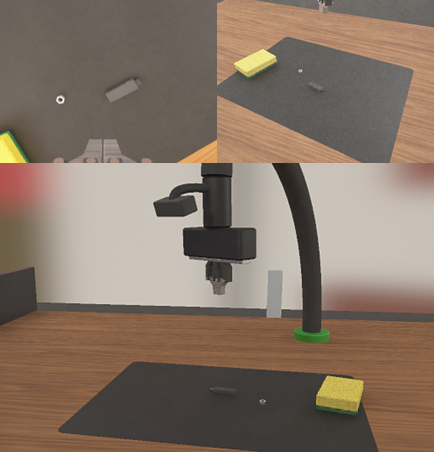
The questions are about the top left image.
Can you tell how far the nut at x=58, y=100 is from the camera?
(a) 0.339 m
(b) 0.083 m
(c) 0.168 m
a
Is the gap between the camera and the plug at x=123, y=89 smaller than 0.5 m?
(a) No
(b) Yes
b
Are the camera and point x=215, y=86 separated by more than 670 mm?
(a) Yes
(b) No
b
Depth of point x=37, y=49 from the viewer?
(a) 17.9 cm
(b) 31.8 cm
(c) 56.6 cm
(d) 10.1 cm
b
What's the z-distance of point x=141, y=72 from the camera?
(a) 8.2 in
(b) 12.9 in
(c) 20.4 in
b
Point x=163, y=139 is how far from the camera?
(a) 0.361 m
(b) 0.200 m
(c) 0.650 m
a
